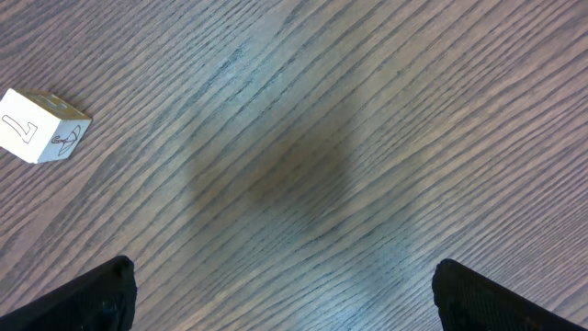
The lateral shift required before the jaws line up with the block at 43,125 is 134 millimetres left.
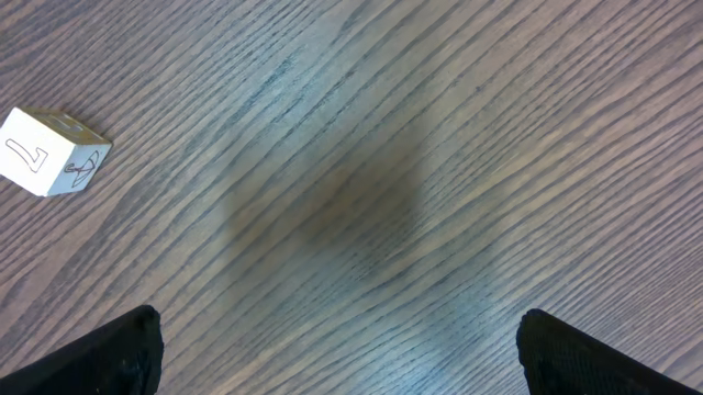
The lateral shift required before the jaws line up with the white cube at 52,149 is 135 millimetres left.
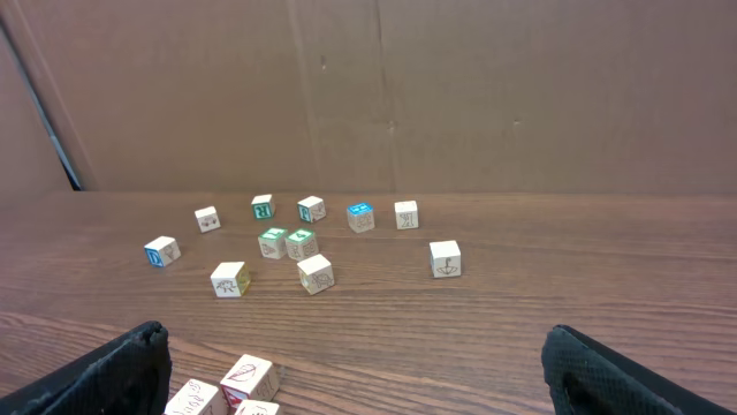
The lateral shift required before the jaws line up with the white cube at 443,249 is 87 millimetres right.
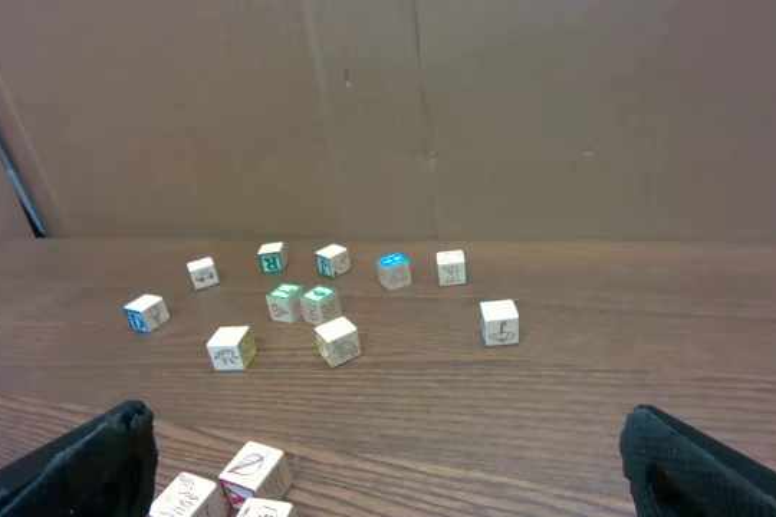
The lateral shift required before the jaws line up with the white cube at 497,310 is 87 millimetres right.
